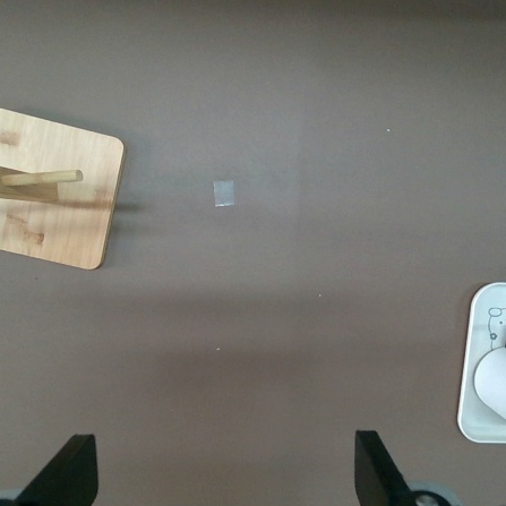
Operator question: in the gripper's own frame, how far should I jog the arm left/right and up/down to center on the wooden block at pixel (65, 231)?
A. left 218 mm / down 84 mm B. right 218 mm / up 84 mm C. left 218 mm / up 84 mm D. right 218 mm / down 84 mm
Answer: C. left 218 mm / up 84 mm
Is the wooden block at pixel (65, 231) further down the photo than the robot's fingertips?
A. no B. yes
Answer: A. no
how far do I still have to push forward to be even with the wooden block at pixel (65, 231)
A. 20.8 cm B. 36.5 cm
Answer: B. 36.5 cm
